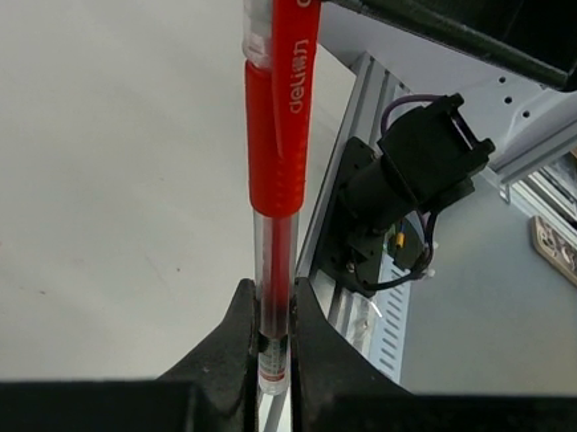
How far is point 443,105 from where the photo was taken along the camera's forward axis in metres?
0.433

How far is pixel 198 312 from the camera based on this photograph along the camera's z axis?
1.227ft

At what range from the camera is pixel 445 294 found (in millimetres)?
571

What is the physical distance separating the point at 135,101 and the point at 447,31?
15.33 inches

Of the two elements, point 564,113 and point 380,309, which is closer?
point 380,309

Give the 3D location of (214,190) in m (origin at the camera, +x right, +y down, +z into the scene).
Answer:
(-0.063, -0.022, 0.443)

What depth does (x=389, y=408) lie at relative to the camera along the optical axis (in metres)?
0.034

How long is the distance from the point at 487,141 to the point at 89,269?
322 mm

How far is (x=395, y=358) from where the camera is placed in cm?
47.2

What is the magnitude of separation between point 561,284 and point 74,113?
704mm

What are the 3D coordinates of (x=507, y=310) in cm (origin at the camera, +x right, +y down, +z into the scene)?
(26.8, 11.6, 63.5)

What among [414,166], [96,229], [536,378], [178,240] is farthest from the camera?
[536,378]

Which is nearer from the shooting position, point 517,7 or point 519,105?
point 517,7

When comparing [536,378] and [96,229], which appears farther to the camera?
[536,378]

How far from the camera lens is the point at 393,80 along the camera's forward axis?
76.3 cm

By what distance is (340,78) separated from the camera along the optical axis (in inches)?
26.57

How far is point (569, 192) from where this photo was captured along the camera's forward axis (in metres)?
0.982

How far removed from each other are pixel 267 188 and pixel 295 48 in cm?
2.6

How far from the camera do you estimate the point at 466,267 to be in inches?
24.75

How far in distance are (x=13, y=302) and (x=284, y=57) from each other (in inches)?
11.35

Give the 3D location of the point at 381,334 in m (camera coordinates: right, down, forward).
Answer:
(0.085, 0.109, 0.476)

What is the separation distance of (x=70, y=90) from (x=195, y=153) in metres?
0.110

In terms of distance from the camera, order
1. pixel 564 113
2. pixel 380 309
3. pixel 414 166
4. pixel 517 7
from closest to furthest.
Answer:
pixel 517 7
pixel 414 166
pixel 380 309
pixel 564 113
